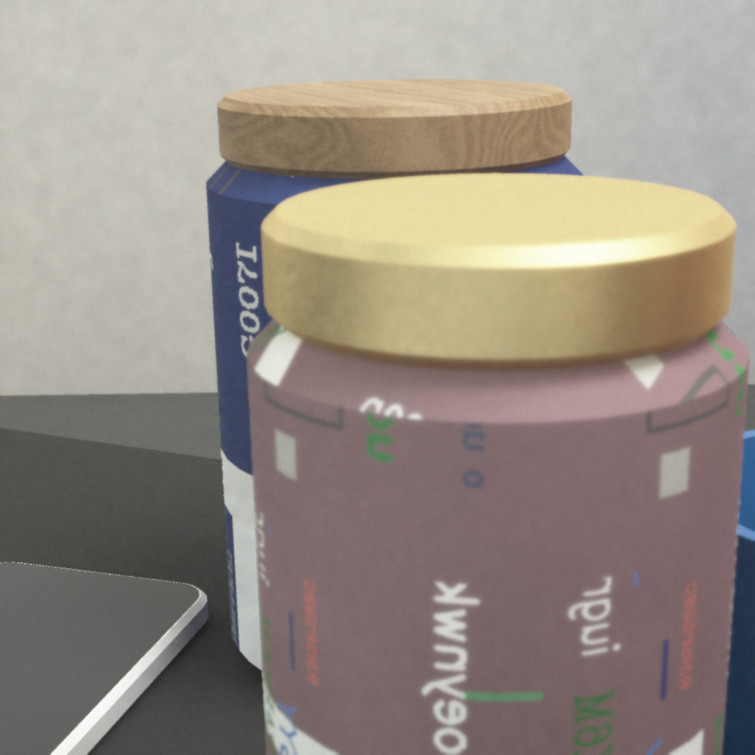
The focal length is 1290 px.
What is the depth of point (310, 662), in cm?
17.3
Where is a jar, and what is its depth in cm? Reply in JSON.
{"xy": [497, 467], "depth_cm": 15.3}
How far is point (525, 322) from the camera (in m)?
0.150
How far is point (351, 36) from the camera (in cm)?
313.1
